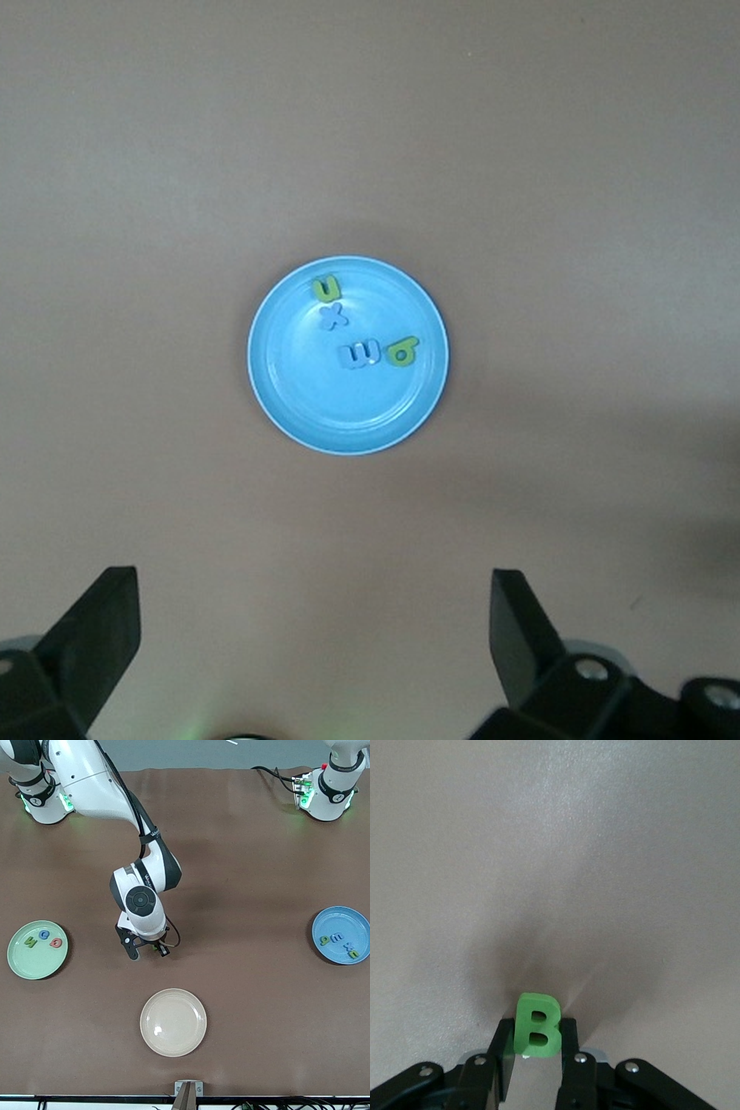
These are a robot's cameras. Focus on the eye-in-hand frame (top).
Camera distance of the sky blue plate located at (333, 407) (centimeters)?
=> 62.0 centimeters
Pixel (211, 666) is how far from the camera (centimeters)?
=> 67.1 centimeters
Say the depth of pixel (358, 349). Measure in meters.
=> 0.608 meters
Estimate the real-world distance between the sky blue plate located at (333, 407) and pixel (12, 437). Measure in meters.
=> 0.349 meters
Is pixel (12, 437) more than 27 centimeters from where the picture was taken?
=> yes
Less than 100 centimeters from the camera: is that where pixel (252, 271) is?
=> yes
